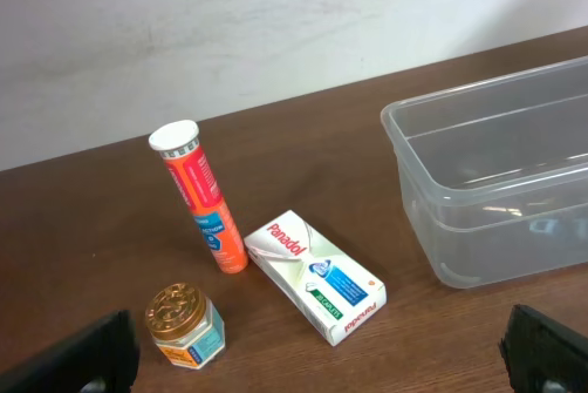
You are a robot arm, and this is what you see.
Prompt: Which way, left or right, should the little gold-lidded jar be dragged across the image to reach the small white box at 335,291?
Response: Right

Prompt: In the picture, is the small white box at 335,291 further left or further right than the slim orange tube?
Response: Right

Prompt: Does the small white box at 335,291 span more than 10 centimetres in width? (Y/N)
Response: N

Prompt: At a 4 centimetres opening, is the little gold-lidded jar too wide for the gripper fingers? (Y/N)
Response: Y

